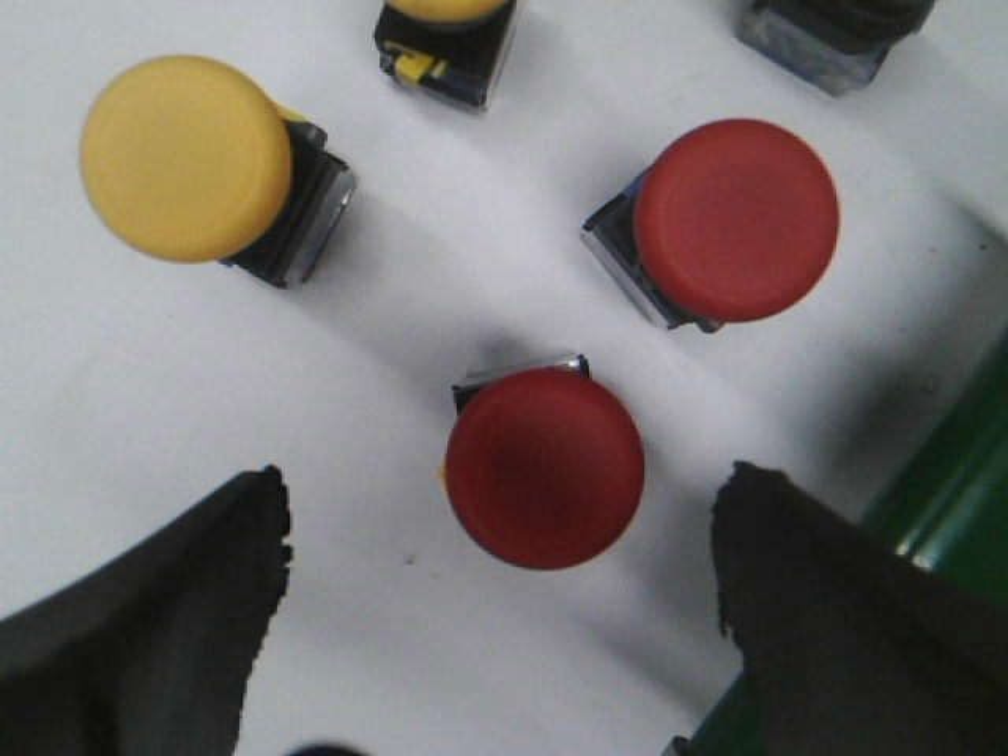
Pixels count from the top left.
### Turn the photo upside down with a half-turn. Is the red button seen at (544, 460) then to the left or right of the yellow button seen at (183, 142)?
left

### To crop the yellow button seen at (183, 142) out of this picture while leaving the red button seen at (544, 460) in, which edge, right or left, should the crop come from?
left

